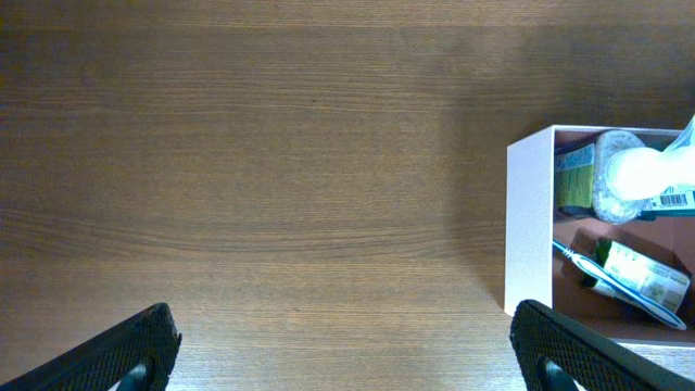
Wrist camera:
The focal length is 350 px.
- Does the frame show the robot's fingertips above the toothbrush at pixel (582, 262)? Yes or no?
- No.
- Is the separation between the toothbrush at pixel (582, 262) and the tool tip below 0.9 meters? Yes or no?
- Yes.
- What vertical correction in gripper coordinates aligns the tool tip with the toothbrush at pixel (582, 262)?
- Down by 0.155 meters.
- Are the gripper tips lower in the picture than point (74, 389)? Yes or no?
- No.
